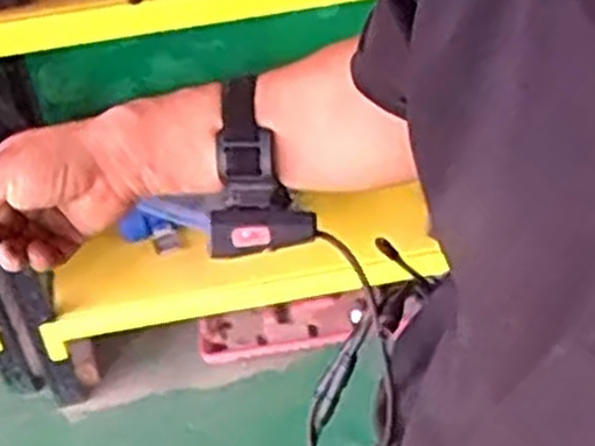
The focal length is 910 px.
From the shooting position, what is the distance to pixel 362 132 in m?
0.522

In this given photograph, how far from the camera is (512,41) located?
29.8cm

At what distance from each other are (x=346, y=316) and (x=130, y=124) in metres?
1.194

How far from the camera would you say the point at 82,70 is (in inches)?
68.64

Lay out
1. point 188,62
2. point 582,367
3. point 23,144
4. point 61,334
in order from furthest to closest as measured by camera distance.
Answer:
point 188,62 > point 61,334 > point 23,144 > point 582,367

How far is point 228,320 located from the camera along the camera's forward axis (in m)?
1.737

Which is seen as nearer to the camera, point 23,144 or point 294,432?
point 23,144

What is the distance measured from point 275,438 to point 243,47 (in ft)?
2.696

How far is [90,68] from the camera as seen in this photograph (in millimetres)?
1753

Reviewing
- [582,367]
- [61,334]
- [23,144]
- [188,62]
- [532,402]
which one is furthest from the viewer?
[188,62]

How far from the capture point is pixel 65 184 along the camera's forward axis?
0.556 meters

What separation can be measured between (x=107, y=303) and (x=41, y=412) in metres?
0.278

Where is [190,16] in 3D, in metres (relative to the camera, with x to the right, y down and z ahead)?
(-0.139, -0.268, 1.162)

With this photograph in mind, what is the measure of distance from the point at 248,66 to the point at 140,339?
63.1cm

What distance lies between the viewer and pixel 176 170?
1.849ft

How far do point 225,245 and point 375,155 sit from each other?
0.120m

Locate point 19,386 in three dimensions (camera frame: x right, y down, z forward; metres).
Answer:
(-0.515, 0.301, 1.675)

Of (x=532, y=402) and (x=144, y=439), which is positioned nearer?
(x=532, y=402)

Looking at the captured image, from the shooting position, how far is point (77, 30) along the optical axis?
3.753 ft

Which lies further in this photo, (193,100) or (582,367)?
(193,100)

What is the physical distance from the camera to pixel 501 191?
1.030 feet

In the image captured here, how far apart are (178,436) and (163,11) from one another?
802 mm

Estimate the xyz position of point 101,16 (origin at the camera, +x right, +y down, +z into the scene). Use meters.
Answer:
(-0.245, -0.258, 1.116)
